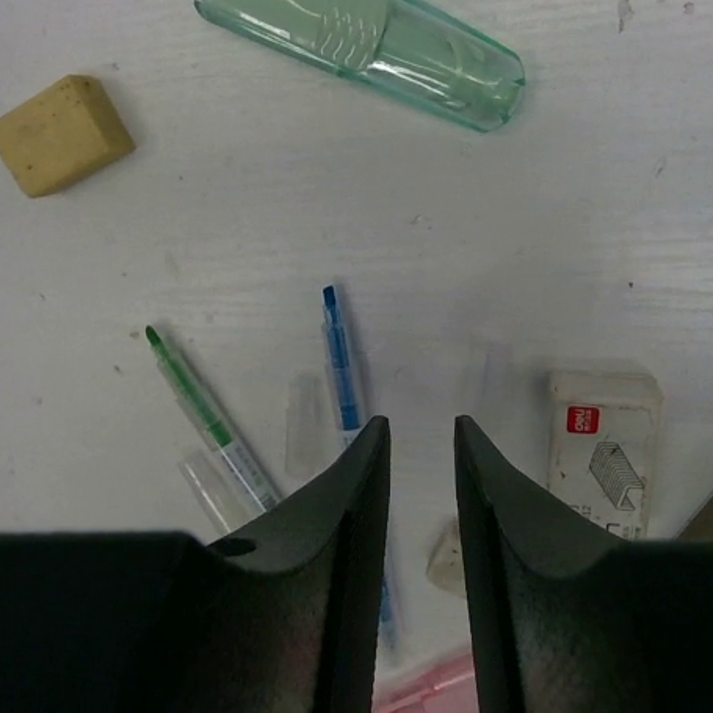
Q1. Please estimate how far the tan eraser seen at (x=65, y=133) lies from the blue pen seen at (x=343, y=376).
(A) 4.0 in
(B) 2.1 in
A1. A

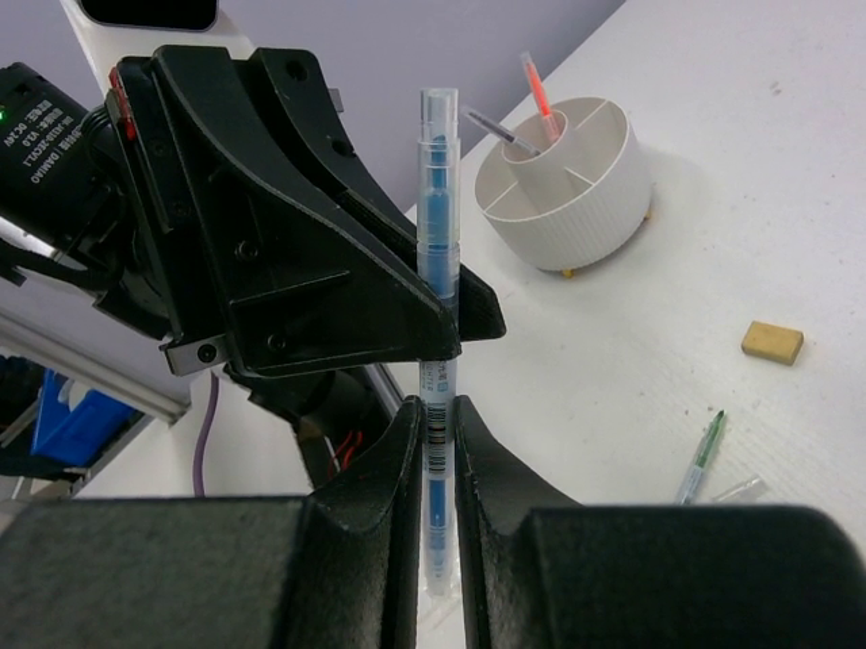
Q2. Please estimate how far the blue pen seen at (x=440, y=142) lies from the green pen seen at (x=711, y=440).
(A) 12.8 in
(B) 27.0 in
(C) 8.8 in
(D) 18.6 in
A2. A

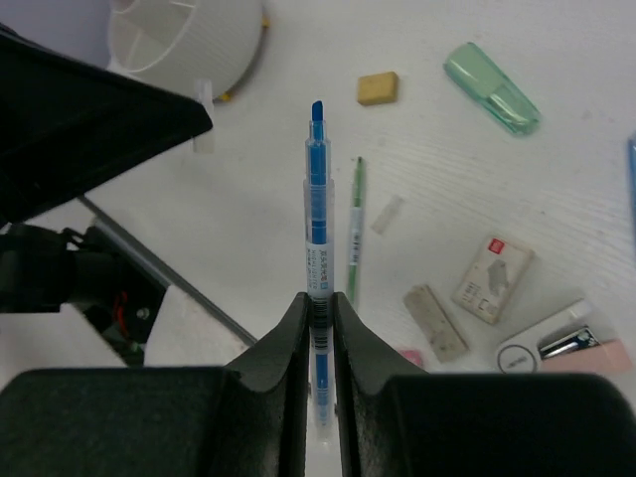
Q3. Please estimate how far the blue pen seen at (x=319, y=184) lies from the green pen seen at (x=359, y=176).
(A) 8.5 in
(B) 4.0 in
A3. A

